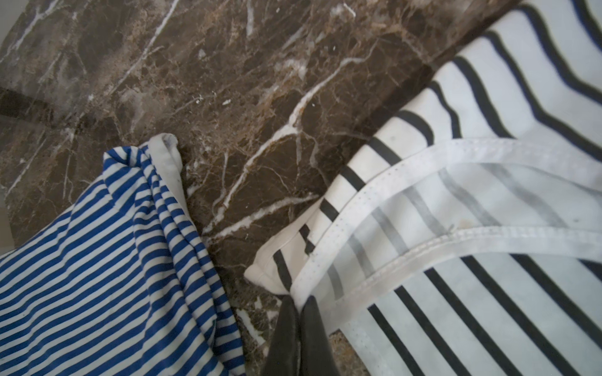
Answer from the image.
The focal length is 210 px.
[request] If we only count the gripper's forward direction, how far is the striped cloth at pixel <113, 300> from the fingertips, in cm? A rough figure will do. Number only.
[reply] 4
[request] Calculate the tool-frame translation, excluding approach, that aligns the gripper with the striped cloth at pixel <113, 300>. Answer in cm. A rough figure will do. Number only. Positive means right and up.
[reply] -14, -5
